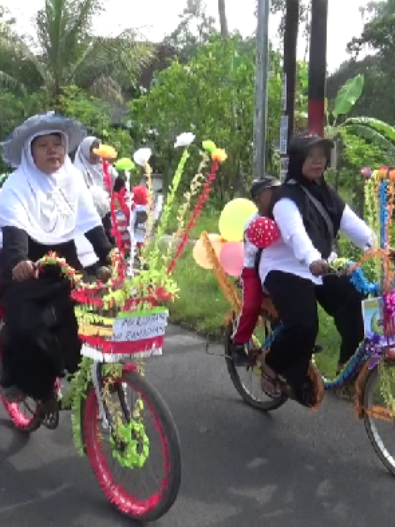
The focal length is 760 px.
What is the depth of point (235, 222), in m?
5.242
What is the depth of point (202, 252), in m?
5.406
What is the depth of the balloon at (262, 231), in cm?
435.5
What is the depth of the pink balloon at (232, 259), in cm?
521.9
